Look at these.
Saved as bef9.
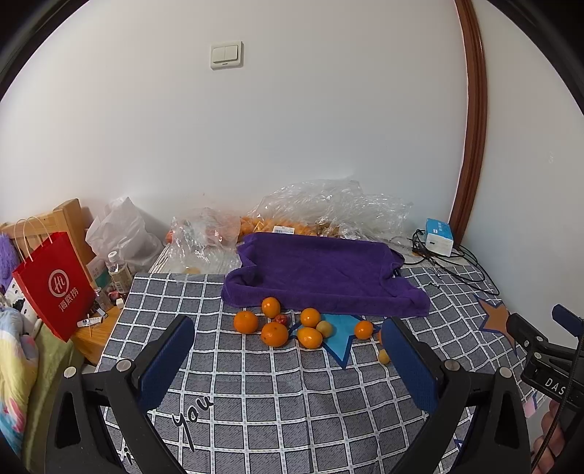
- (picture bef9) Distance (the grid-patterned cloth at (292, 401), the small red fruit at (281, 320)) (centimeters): 13.6
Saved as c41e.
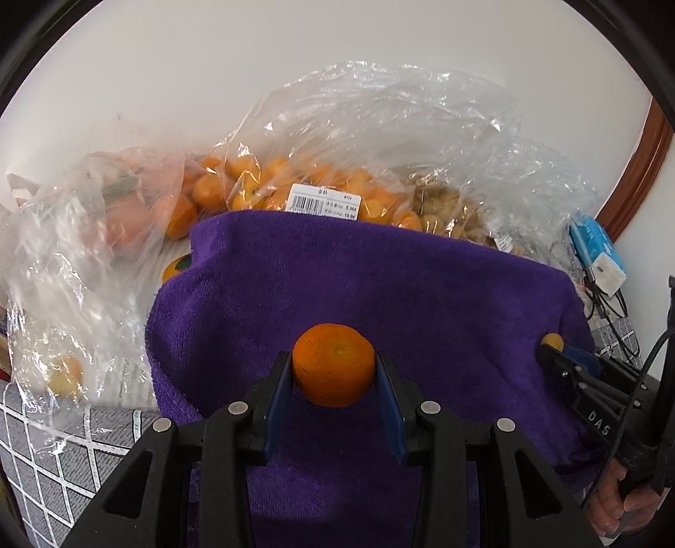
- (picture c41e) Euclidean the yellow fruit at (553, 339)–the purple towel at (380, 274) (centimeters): 16.4
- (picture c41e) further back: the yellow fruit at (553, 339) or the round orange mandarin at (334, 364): yellow fruit
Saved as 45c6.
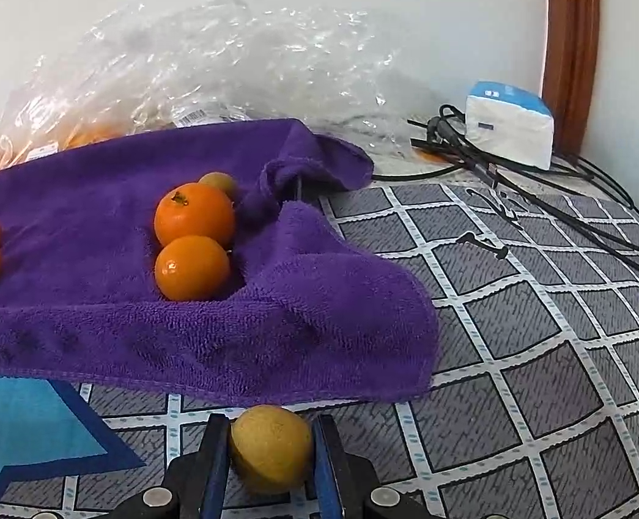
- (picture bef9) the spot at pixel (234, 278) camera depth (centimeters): 39.4
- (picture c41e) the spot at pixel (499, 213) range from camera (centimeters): 20.5
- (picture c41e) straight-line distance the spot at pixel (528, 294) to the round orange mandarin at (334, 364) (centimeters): 21.0
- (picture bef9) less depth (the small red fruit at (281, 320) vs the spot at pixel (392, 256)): small red fruit at (281, 320)
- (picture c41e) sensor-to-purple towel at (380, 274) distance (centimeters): 18.3
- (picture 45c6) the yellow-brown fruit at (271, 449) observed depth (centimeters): 9.1
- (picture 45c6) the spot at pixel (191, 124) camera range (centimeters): 29.8
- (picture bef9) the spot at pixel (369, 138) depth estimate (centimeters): 55.0
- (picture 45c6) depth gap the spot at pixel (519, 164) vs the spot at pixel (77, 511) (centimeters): 23.3
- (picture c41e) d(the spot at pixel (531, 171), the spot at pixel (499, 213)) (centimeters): 8.3
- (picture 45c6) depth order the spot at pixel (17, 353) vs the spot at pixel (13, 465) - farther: spot at pixel (17, 353)
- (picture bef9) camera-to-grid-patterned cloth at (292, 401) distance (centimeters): 24.3
